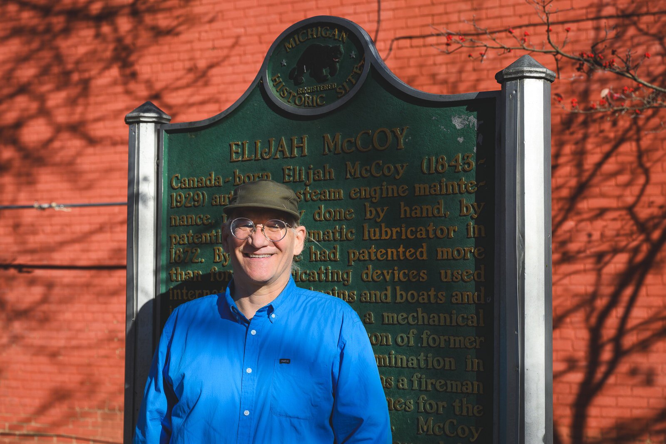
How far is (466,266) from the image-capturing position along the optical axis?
2.39 meters

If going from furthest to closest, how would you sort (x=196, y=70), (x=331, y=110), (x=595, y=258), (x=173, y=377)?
(x=196, y=70) → (x=595, y=258) → (x=331, y=110) → (x=173, y=377)

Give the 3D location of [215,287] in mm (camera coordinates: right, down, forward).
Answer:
(-553, 307, 2889)

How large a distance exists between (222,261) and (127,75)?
355 cm

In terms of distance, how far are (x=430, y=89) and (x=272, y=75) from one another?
231cm

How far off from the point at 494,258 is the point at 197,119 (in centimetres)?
369

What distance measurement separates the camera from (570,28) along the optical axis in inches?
180

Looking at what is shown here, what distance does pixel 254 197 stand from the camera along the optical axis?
221 cm

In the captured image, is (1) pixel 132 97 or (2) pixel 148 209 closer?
(2) pixel 148 209

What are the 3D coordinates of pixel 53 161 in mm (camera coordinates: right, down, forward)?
(-2696, -583, 5934)

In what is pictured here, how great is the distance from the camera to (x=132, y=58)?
573cm

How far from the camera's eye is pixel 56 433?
5863mm

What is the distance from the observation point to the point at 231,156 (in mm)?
2932

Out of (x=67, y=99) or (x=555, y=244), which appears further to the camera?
(x=67, y=99)

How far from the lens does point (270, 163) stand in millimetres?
2826

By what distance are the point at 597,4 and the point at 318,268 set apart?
3289 mm

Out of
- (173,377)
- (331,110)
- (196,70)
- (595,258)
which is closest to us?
(173,377)

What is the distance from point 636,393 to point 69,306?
16.0ft

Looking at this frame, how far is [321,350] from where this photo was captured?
2.09 m

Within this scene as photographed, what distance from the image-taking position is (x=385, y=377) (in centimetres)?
249

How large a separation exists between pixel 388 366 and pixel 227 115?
4.60ft

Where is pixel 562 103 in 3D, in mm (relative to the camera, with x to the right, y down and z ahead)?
(1717, -887, 4594)

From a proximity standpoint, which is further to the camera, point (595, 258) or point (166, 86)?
point (166, 86)
